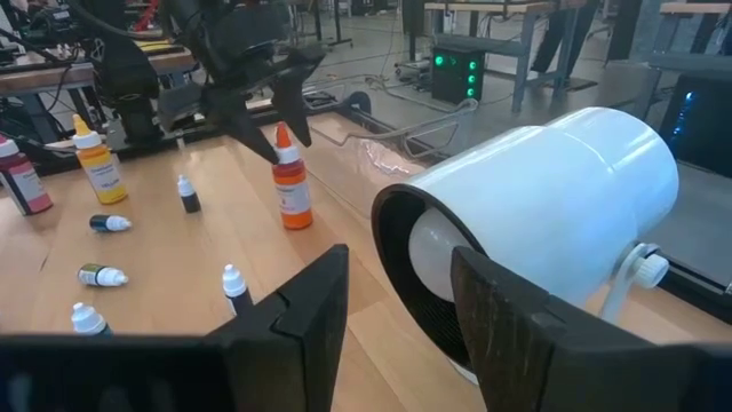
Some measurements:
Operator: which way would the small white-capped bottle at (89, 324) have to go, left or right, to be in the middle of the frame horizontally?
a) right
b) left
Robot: a)
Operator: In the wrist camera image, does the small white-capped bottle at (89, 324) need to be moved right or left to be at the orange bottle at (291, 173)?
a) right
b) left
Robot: a)
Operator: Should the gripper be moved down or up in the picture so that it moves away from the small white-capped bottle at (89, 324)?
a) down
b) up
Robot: b)
